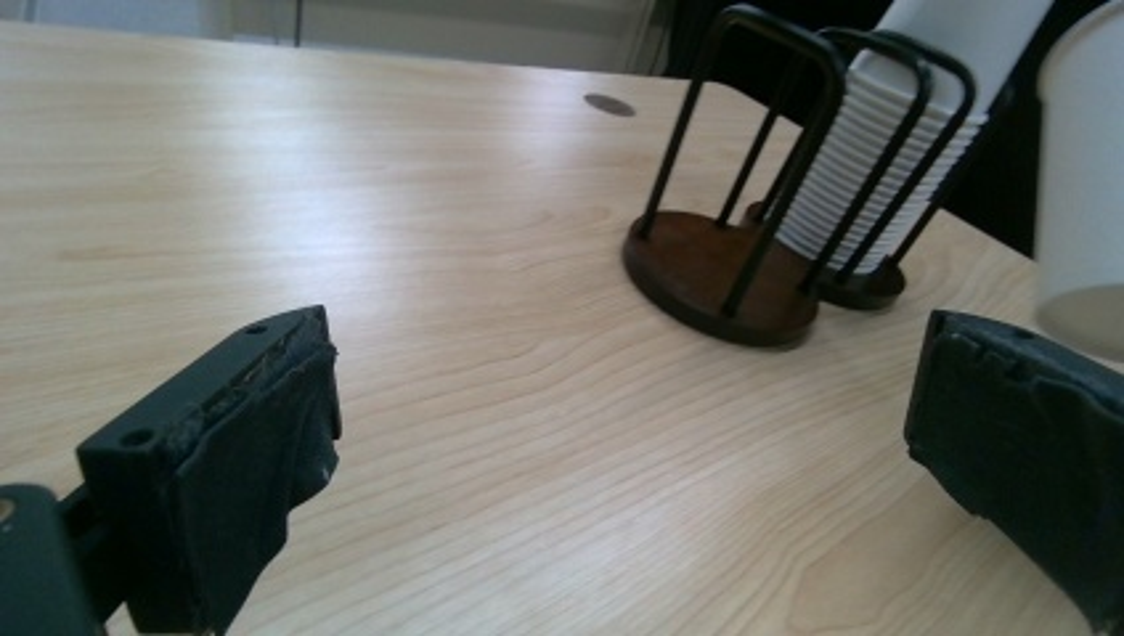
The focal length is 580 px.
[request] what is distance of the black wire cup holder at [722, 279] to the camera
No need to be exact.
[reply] From the viewpoint of this photo, the black wire cup holder at [722, 279] is 0.29 metres away.
